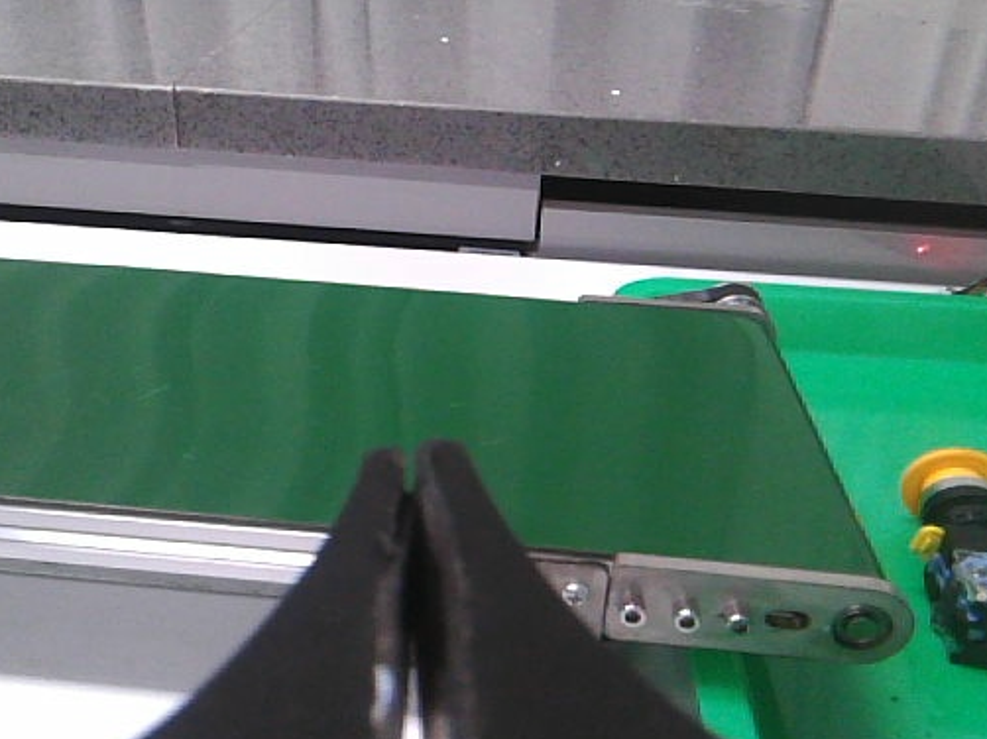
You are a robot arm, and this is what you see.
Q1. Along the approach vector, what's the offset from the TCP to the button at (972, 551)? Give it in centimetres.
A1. 16.0 cm.

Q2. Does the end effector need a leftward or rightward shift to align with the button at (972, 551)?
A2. Right.

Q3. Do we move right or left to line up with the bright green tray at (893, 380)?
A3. Right.

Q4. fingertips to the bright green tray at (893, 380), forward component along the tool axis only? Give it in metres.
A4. 0.296 m.

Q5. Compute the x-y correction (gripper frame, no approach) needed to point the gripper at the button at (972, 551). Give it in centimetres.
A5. 17.8 cm to the right, then 12.8 cm down.

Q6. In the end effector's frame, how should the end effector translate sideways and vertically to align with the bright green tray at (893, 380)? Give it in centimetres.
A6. 21.8 cm to the right, then 13.8 cm down.

